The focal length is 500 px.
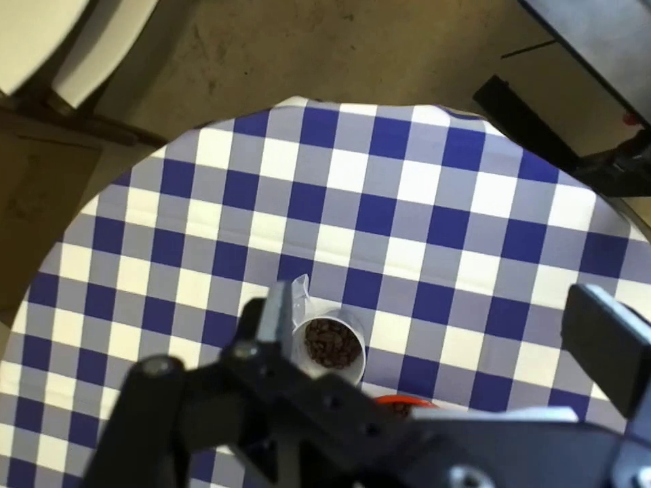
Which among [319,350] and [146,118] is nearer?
[319,350]

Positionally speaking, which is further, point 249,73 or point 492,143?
point 249,73

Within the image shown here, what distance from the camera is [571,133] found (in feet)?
4.03

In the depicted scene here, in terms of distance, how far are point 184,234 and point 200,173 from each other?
0.08m

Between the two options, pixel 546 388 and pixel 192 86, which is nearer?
pixel 546 388

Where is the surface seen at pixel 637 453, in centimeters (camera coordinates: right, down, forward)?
(4.8, 3.3, 7.7)

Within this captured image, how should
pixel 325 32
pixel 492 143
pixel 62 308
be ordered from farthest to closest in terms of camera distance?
pixel 325 32 > pixel 62 308 > pixel 492 143

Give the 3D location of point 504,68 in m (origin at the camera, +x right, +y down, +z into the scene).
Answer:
(0.447, -0.441, 1.240)

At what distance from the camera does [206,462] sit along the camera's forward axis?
636 millimetres

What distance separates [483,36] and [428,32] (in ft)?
0.45

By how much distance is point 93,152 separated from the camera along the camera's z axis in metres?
1.45

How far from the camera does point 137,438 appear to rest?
0.289 ft

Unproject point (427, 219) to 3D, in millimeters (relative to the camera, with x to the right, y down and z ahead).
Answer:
(114, -28, 555)

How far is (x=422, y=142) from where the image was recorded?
0.55 m

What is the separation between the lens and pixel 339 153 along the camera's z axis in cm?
57.1

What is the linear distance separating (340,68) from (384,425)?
4.362 feet

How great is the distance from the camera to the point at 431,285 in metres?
0.56

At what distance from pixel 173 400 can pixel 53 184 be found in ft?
4.84

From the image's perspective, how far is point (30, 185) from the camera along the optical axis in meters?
1.31

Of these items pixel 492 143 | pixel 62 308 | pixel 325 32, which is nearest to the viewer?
pixel 492 143

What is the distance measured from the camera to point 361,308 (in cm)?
57.9

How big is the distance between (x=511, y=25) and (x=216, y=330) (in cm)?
106.7

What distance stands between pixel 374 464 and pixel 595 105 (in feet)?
4.47
